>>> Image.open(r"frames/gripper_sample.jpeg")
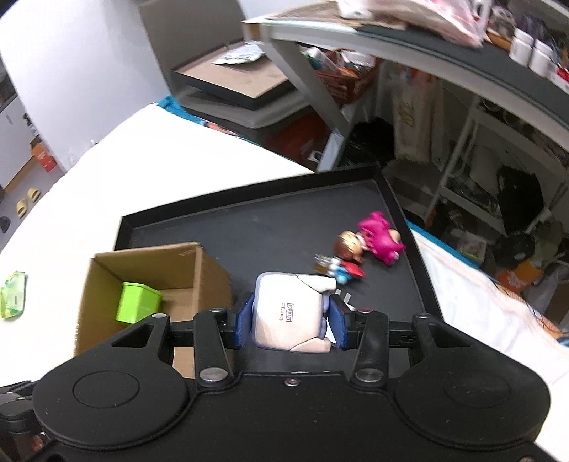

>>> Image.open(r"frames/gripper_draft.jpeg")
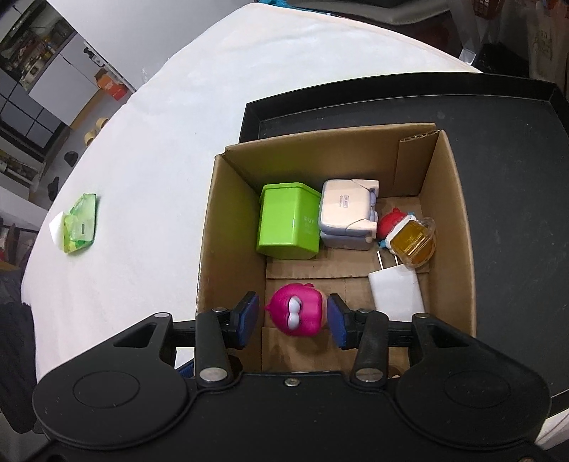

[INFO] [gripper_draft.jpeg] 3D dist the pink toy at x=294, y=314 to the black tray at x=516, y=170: 256 millimetres
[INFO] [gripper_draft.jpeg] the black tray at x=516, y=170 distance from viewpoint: 192 millimetres
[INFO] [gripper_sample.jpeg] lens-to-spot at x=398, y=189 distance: 916 millimetres
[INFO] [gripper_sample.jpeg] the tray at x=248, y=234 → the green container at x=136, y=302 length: 173 millimetres
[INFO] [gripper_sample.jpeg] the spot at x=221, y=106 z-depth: 618 millimetres
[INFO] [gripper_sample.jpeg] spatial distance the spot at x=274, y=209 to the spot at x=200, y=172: 167 millimetres
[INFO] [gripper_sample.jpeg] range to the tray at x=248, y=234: 357 millimetres
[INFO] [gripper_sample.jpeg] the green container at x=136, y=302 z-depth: 256 millimetres
